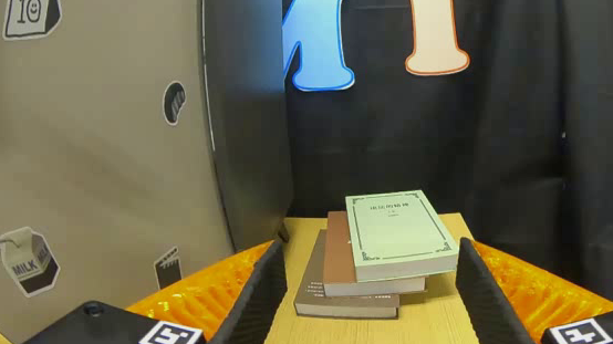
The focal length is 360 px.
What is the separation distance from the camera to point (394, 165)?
85.7cm

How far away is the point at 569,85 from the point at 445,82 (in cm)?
31.5

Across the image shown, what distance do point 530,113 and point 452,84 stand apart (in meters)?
0.217

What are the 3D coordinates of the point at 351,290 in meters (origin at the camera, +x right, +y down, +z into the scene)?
(0.067, 0.232, 0.570)

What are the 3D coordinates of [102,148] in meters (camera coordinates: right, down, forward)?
(-0.154, -0.011, 0.233)

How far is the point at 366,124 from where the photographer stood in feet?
2.713

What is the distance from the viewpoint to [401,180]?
0.870m

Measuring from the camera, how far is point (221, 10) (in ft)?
1.165

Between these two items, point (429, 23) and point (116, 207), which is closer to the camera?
point (116, 207)

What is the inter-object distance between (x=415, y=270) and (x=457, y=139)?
0.442 m

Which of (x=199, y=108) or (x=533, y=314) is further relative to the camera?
(x=199, y=108)

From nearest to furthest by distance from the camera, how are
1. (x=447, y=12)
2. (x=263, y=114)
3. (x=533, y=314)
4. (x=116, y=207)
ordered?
(x=533, y=314) < (x=116, y=207) < (x=263, y=114) < (x=447, y=12)

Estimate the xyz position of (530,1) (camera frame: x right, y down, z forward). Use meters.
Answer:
(0.537, -0.450, 0.626)

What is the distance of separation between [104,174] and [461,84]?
0.782m

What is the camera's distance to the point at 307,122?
835 millimetres

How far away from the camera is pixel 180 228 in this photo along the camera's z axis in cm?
34.4

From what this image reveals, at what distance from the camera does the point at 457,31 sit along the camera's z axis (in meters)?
0.719

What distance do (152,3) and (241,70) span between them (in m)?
0.199

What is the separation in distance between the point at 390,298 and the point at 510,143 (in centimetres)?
52.7

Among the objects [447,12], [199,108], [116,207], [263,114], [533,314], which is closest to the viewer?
[533,314]

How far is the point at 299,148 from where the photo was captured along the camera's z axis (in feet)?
2.818

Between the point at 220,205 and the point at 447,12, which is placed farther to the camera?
the point at 447,12

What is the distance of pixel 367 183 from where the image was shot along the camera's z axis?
881 mm
